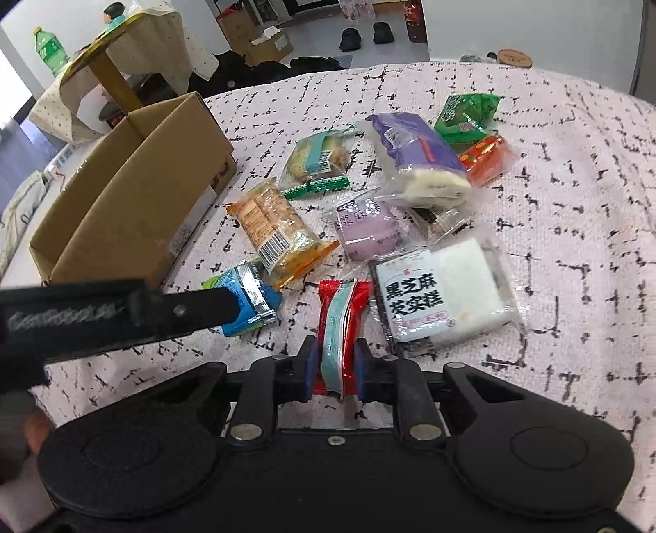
Tell me the distance from the viewpoint to pixel 447,383. Use centimetres. Roughly is fine. Digits only. 8
Tell me the distance from the viewpoint to pixel 502,315. Use centimetres. Roughly is fine. Digits only. 13
Tell me the distance from the viewpoint to pixel 386,36. Use centimetres. Roughly is fine. Digits only. 130
Tell me the distance from the viewpoint to pixel 291,81. Use centimetres. Roughly is fine. Digits only. 35
Tell me the distance from the viewpoint to pixel 121,109. Use centimetres. Roughly is fine. Digits only. 75
